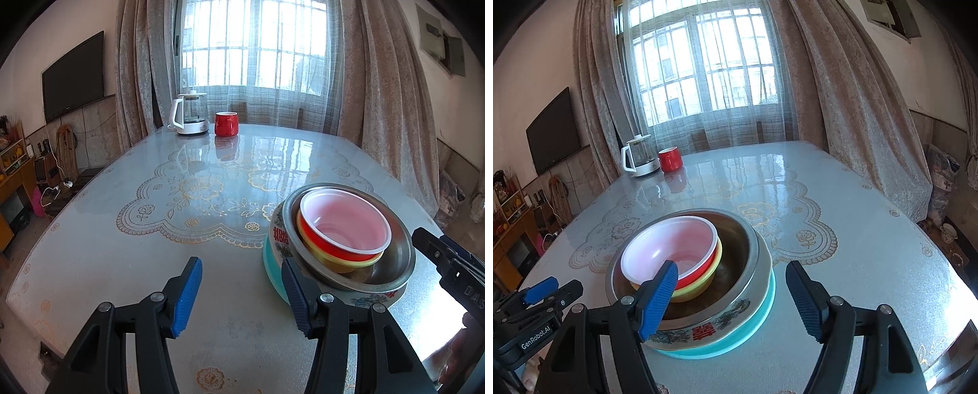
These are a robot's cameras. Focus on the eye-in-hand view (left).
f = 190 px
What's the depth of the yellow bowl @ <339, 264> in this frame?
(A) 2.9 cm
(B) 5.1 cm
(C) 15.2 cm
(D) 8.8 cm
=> (C)
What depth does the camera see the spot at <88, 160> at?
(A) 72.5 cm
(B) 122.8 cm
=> (B)
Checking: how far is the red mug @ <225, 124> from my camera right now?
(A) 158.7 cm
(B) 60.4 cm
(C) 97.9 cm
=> (B)
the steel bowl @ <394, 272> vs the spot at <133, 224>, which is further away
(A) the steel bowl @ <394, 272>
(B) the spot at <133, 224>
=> (B)
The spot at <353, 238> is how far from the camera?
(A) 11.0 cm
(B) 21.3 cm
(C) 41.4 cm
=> (B)
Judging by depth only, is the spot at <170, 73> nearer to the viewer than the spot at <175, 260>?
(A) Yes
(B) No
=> (B)
